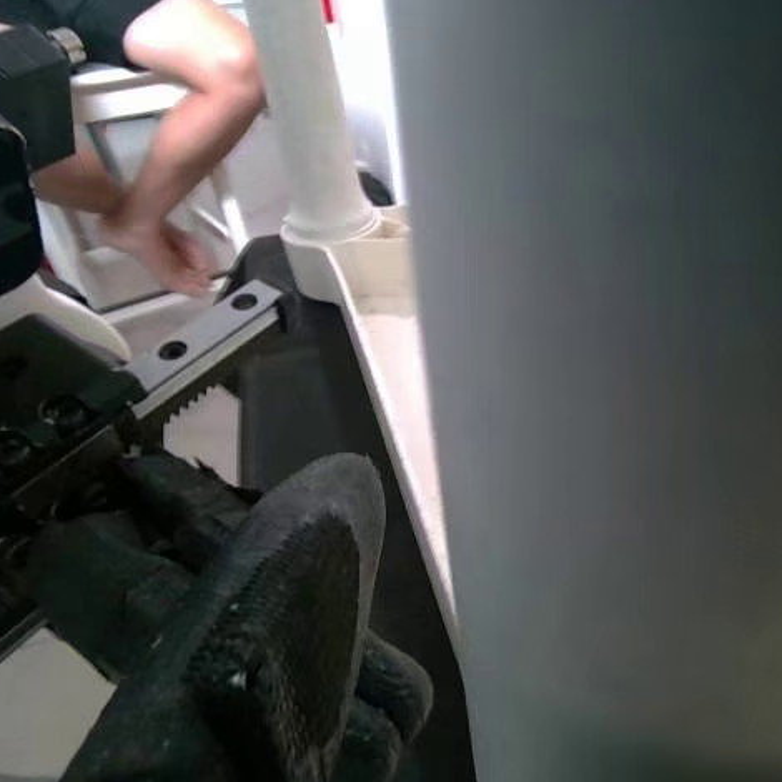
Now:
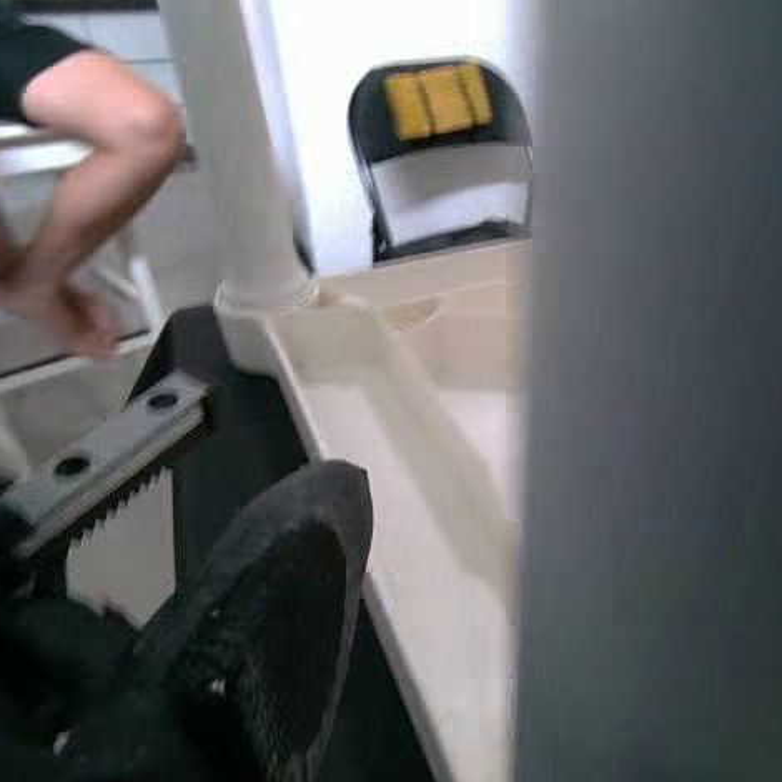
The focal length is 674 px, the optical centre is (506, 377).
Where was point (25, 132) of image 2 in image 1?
[128, 76]
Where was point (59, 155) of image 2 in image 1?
[158, 98]
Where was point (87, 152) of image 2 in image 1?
[183, 94]
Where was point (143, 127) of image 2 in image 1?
[233, 68]
